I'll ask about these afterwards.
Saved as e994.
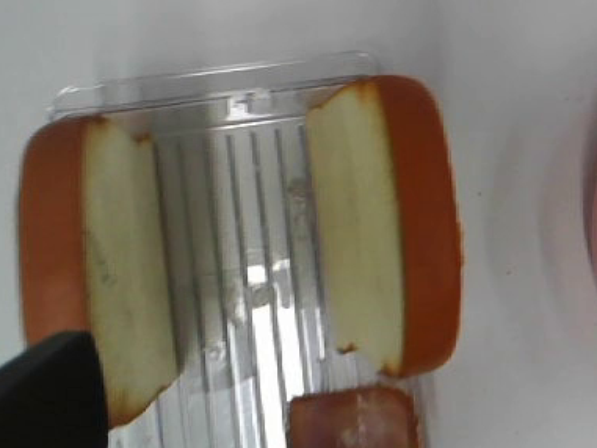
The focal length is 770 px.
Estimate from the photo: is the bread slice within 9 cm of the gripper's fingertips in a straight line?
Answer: No.
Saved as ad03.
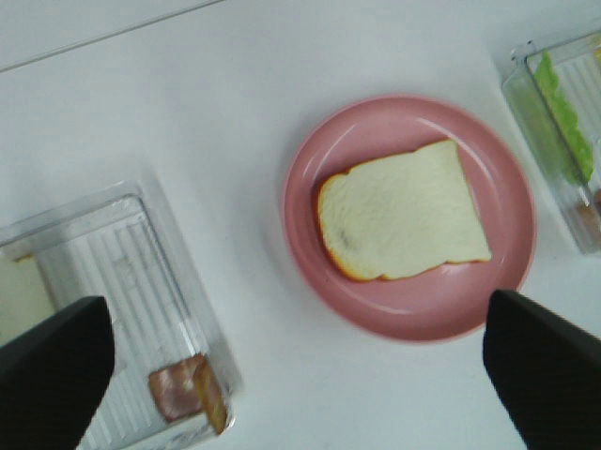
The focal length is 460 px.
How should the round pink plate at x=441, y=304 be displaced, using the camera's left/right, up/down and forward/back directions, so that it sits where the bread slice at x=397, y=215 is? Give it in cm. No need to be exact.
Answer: Left 4 cm; up 7 cm; back 1 cm.
